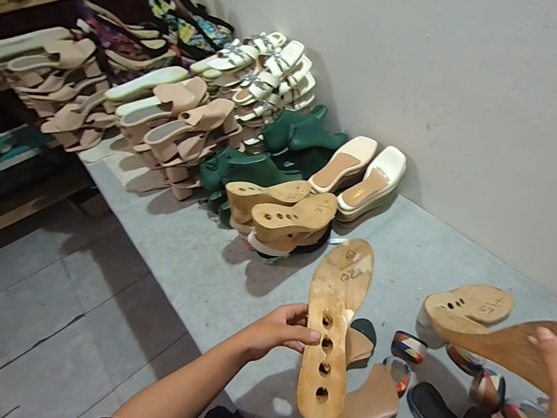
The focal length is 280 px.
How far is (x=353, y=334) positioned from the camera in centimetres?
57.0

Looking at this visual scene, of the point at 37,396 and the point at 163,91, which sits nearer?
the point at 163,91

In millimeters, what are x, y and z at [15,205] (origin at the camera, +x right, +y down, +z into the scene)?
(-1366, -20, 1431)

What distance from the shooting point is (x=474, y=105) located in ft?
1.89

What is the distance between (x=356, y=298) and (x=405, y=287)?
31.0 cm

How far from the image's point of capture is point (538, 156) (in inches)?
21.04

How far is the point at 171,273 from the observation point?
0.69 metres

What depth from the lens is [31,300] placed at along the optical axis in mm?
1362

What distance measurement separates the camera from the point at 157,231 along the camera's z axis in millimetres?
750

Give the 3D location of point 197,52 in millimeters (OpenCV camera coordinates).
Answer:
(-303, -586, 1033)

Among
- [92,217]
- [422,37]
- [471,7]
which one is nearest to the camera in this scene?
[471,7]

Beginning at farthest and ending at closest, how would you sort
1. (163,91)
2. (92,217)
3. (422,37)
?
(92,217) → (163,91) → (422,37)

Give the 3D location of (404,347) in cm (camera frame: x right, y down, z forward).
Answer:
(25.1, 27.5, 54.7)

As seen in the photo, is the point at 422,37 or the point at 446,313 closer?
the point at 446,313

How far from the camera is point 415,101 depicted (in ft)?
2.17

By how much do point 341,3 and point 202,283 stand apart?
0.77 meters

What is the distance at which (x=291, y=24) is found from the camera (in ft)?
2.69

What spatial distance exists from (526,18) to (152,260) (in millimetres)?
909

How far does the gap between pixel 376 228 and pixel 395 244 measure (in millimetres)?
65

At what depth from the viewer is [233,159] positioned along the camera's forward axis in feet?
2.28

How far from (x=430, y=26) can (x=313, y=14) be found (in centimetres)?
32.9

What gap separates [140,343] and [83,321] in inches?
11.42

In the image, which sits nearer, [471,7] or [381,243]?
[471,7]
